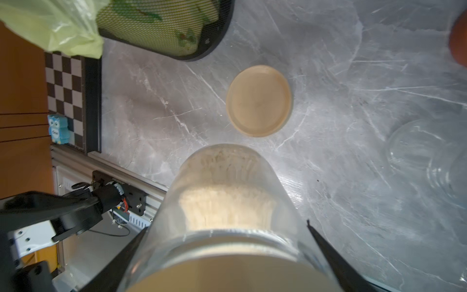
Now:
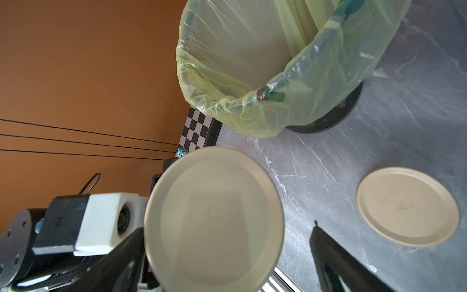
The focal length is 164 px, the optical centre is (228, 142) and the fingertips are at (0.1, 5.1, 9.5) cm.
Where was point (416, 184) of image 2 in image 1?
[265, 79]
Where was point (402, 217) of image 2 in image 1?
[258, 114]
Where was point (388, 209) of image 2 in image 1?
[248, 110]
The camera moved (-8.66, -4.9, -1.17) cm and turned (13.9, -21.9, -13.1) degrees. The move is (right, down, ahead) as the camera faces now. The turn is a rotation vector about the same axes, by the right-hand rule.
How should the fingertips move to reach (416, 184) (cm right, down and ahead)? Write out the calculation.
In image 1: (265, 79)
Lens distortion: small
Without the rotation = (265, 79) rotated by (-13.9, 21.9, 13.1) degrees = (348, 133)
Disparity in x = 348 − 416 = -68 px
Pixels from centre = 348 − 228 = 120 px
Depth = (focal length × move right − pixels from centre × move ahead) / disparity = (164 × (-8.66) − 120 × (-1.17)) / (-68) = (-1420.24 − (-140.4)) / (-68) = -1279.84 / (-68) = 18.8 cm
Right of the camera ≈ 21.6 cm
Down from the camera ≈ 4.5 cm
From the fingertips = (right, down, depth) − fingertips = (21.6, 4.5, 18.8) − (0.1, 5.1, 9.5) = (21.5, -0.6, 9.3) cm
If I closed now, would that point be between the fingertips? no
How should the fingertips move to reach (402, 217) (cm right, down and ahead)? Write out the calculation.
In image 1: (258, 114)
Lens distortion: small
Without the rotation = (258, 114) rotated by (-13.9, 21.9, 13.1) degrees = (333, 170)
Disparity in x = 333 − 402 = -69 px
Pixels from centre = 333 − 228 = 105 px
Depth = (focal length × move right − pixels from centre × move ahead) / disparity = (164 × (-8.66) − 105 × (-1.17)) / (-69) = (-1420.24 − (-122.85)) / (-69) = -1297.39 / (-69) = 18.8 cm
Right of the camera ≈ 20.1 cm
Down from the camera ≈ 8.1 cm
From the fingertips = (right, down, depth) − fingertips = (20.1, 8.1, 18.8) − (0.1, 5.1, 9.5) = (20.0, 3.0, 9.3) cm
If I closed now, would that point be between the fingertips? no
